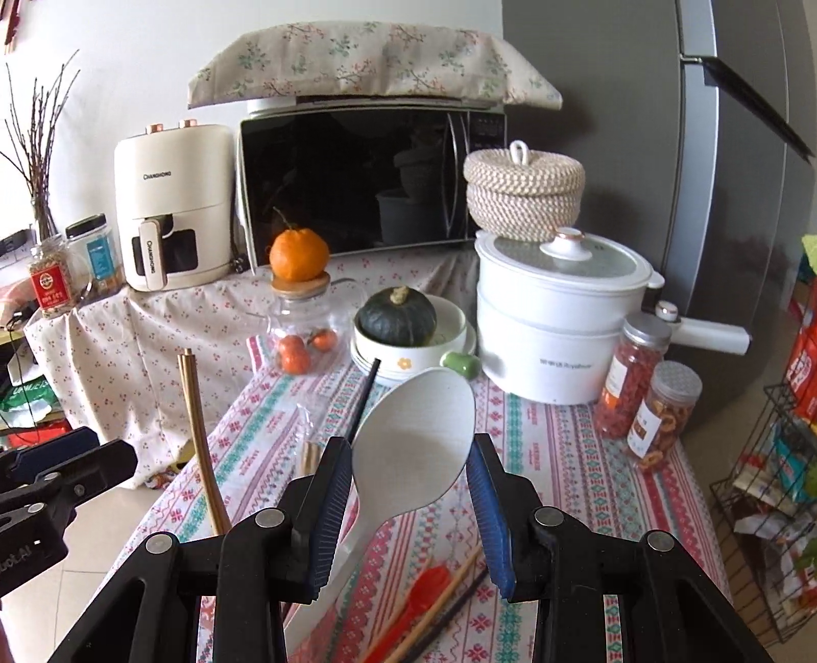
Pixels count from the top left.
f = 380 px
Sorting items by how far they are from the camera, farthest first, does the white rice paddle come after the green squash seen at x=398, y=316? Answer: yes
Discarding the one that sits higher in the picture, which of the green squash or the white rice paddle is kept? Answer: the white rice paddle
